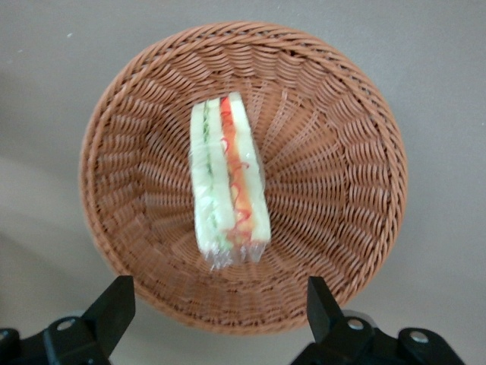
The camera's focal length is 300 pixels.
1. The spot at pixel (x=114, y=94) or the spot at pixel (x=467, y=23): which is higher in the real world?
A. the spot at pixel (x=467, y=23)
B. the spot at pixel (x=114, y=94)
B.
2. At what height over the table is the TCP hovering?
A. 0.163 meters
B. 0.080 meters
A.
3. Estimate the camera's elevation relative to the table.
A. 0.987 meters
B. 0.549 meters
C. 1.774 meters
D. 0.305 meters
D.
